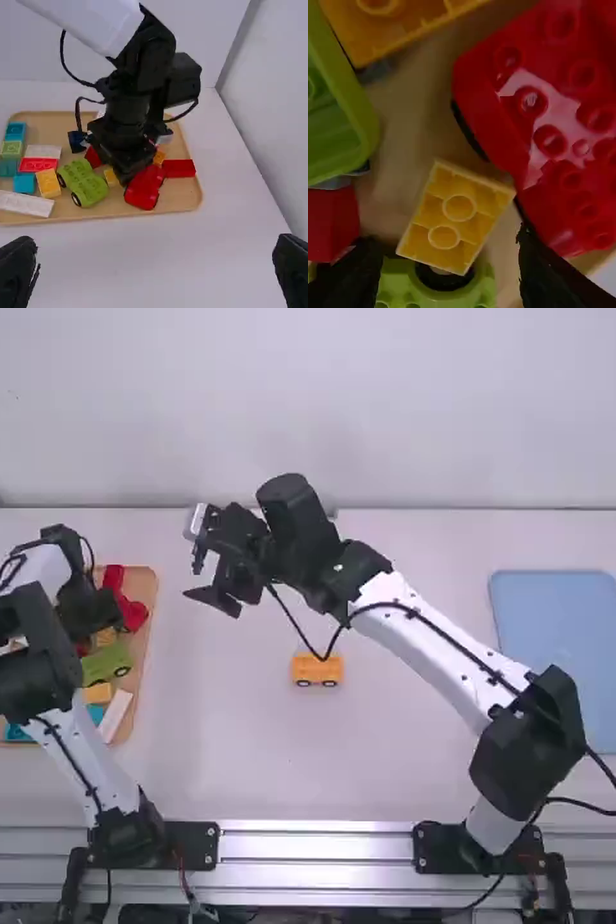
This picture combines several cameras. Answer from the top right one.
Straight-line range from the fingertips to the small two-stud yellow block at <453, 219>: 0.014 metres.
